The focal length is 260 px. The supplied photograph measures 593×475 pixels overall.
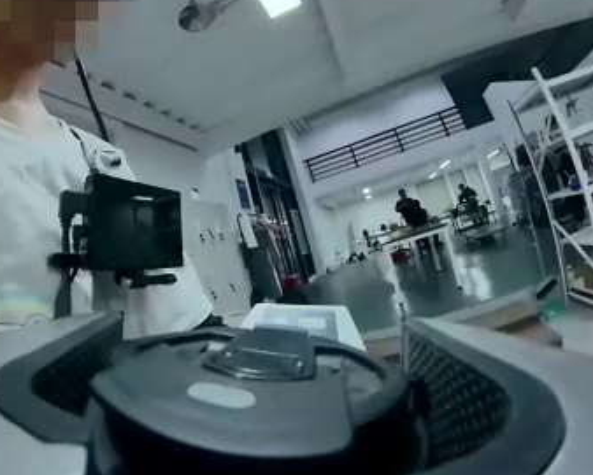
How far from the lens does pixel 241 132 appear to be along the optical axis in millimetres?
2707

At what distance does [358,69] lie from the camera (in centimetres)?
219.6

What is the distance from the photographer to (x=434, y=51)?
1.97 m

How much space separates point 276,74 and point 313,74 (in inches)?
15.39

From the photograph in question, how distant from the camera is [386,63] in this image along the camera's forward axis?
211.5cm

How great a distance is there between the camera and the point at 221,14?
1295 mm

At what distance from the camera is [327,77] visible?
2.31 m

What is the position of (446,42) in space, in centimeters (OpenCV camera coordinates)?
(146.4, -173.1, 191.7)

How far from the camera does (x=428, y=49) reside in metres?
1.98

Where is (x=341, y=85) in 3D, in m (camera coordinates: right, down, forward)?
(0.466, -1.456, 2.294)

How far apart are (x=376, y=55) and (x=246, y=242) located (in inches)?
97.49

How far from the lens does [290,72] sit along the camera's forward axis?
2140 millimetres

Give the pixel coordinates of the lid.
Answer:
[253,407]
